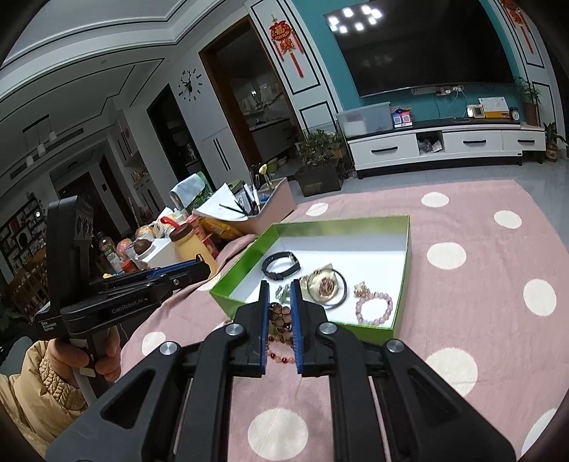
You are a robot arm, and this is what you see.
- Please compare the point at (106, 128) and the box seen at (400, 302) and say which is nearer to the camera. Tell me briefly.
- The box seen at (400, 302) is closer to the camera.
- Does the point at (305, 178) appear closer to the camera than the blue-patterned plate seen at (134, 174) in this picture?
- I can't tell, because I don't see any blue-patterned plate.
